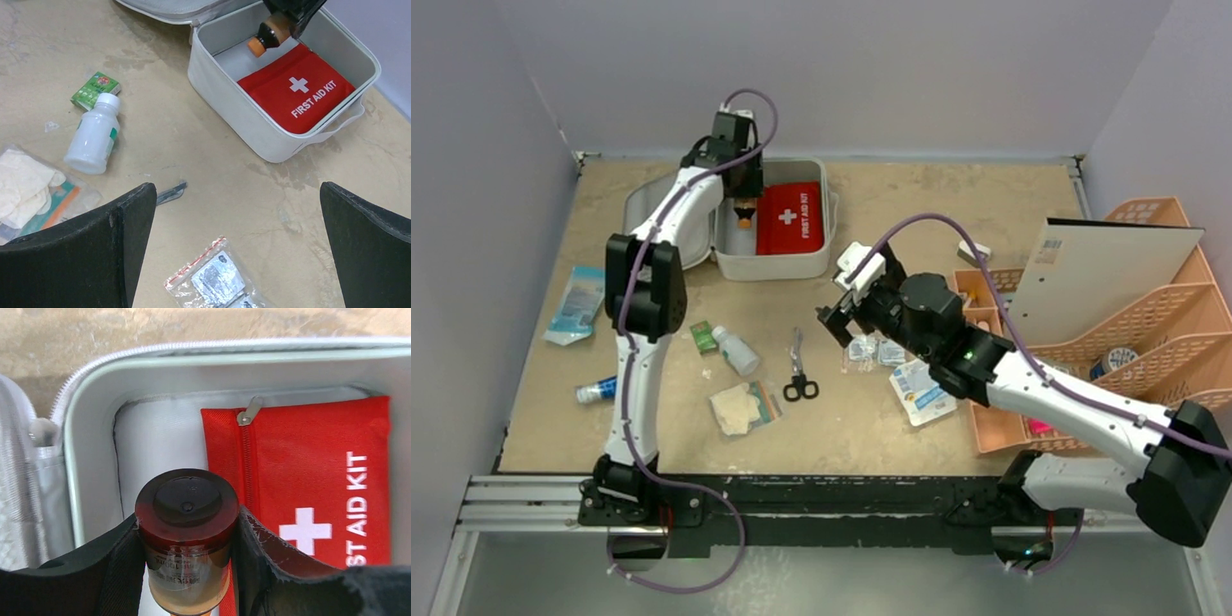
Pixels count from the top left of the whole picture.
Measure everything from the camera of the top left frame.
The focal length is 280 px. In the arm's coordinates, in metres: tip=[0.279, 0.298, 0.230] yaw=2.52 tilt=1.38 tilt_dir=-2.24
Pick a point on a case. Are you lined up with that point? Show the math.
Case: pixel (233, 115)
Spot straight below the gripper: (194, 252)
Offset right in the picture ≈ 0.037 m
Offset up in the picture ≈ 0.183 m
Picture right, in the arm's axes = (cos(yaw), sin(yaw)) = (cos(2.52), sin(2.52)) = (-0.813, 0.582)
Picture up, in the arm's axes = (-sin(yaw), cos(yaw)) = (-0.582, -0.813)
Move = offset right * picture right + offset up * picture up = 0.037 * (-0.813, 0.582) + 0.183 * (-0.582, -0.813) = (-0.137, -0.127) m
Goal = tip + move = (0.279, 0.298) + (-0.137, -0.127) = (0.142, 0.171) m
Distance to move = sqrt((-0.137)^2 + (-0.127)^2) = 0.187 m
Lined up (within 0.02 m)? 0.187 >= 0.02, so no
